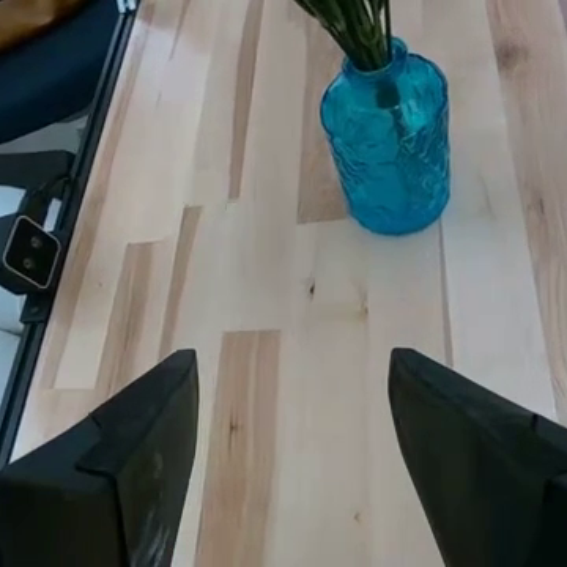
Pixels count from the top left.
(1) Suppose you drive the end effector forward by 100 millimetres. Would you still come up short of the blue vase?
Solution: yes
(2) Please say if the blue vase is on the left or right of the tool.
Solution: right
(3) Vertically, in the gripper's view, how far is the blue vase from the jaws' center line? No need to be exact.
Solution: 46 millimetres up
